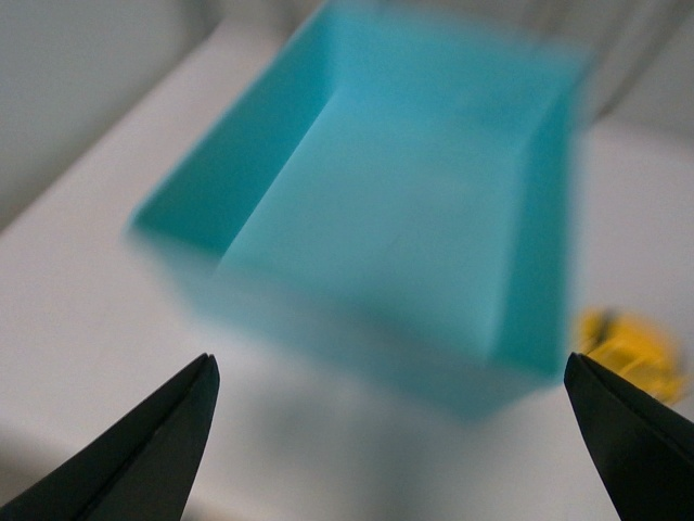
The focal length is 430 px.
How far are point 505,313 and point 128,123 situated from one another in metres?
0.400

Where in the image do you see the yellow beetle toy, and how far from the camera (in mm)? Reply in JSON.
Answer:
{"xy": [631, 353], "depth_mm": 286}

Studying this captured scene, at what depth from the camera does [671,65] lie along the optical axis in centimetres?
41.8

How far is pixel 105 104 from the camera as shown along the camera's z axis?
40.8 cm

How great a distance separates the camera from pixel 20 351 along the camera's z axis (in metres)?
0.305

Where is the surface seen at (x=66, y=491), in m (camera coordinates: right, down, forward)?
(-0.040, 0.032, 0.061)

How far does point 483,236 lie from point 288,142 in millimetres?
197

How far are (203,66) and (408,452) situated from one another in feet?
1.547

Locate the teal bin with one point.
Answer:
(531, 271)

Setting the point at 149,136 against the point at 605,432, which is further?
the point at 149,136

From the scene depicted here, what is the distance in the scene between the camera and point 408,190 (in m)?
0.405

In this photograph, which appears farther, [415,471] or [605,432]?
[415,471]

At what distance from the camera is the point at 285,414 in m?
0.289

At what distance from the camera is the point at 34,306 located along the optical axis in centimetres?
32.6

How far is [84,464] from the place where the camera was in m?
0.066

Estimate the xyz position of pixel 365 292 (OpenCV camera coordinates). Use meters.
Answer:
(0.015, 0.020, 0.341)

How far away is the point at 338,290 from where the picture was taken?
34.1 cm

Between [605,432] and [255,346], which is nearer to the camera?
[605,432]

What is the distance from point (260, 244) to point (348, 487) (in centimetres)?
19.7
